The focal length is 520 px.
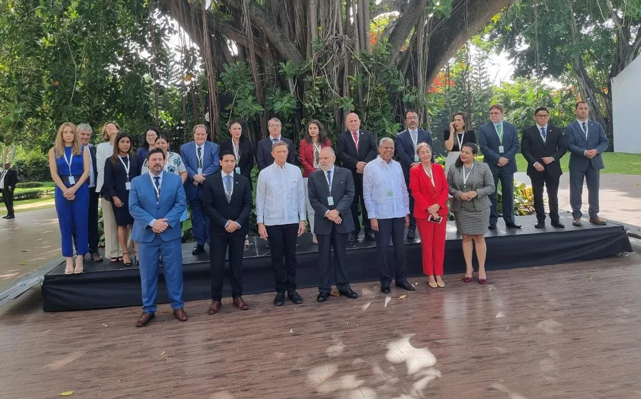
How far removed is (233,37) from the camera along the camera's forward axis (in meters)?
6.90

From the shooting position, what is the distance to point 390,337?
365 centimetres

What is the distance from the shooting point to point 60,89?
689cm

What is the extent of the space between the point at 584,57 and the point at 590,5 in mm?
7236

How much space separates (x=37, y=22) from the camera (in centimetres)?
661

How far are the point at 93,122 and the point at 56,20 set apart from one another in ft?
4.77

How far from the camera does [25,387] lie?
317 centimetres

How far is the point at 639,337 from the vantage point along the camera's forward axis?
133 inches

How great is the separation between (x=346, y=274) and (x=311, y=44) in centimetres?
324

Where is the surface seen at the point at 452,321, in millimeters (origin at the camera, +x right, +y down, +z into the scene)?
(997, 919, 3906)

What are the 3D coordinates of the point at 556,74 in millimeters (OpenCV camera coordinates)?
(9099, -4835, 20047)

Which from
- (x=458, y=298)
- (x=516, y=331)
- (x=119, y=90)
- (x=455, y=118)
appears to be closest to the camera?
(x=516, y=331)

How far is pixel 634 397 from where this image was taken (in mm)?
2617

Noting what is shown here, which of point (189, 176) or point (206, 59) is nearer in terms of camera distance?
point (189, 176)

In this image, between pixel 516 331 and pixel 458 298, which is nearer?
pixel 516 331

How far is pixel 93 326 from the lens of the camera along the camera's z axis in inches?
170

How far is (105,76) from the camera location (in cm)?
734

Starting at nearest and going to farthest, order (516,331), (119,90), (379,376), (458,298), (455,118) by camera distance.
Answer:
(379,376) → (516,331) → (458,298) → (455,118) → (119,90)

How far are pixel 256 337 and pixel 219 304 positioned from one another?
2.70ft

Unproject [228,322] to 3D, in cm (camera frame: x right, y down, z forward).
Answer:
(-75, 100, 420)

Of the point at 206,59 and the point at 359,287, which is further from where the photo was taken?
the point at 206,59

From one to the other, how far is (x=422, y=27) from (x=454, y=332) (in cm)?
465

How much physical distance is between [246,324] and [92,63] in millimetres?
5034
